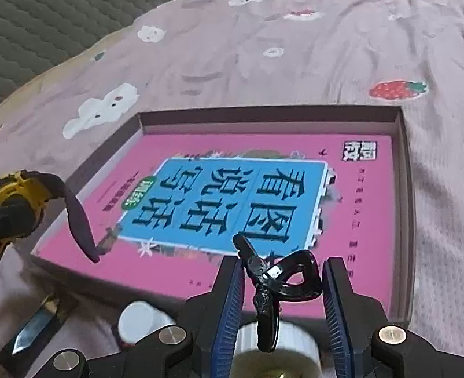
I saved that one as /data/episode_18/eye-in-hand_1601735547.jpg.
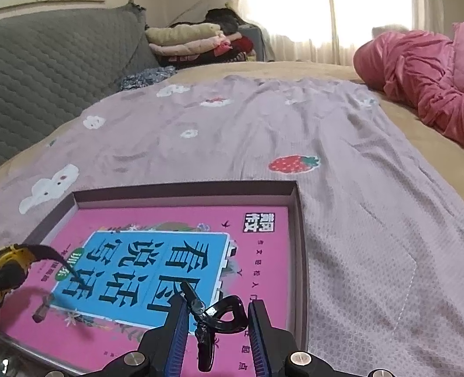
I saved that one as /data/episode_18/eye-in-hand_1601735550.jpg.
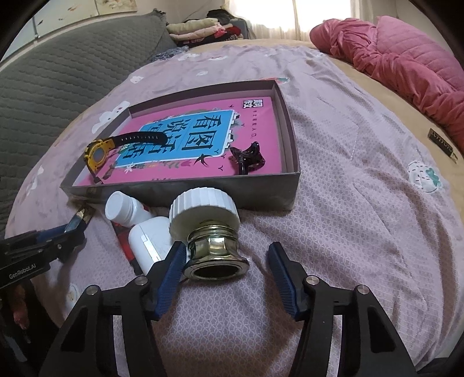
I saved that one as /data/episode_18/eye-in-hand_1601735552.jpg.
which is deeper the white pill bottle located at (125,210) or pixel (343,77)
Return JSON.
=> {"answer": "pixel (343,77)"}
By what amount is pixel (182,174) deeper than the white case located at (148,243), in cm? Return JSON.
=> {"answer_cm": 5.2}
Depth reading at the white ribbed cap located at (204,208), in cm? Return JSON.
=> {"answer_cm": 11.2}
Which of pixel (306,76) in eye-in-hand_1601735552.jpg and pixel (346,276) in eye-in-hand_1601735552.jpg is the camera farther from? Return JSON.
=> {"answer": "pixel (306,76) in eye-in-hand_1601735552.jpg"}
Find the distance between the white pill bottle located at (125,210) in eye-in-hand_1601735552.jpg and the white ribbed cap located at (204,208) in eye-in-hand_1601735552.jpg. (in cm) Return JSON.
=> {"answer_cm": 6.9}
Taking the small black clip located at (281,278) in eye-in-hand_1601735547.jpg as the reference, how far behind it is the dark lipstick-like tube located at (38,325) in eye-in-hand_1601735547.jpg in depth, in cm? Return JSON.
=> {"answer_cm": 11.8}
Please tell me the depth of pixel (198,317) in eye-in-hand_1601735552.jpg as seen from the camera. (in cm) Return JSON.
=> {"answer_cm": 10.3}
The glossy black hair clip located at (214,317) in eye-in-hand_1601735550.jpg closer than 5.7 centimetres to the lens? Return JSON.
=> {"answer": false}
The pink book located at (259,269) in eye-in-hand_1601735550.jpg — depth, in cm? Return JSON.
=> {"answer_cm": 21.8}
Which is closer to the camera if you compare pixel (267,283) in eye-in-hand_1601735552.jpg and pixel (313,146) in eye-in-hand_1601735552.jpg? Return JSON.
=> {"answer": "pixel (267,283) in eye-in-hand_1601735552.jpg"}
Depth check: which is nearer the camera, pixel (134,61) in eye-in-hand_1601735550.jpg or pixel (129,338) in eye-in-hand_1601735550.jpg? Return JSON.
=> {"answer": "pixel (129,338) in eye-in-hand_1601735550.jpg"}
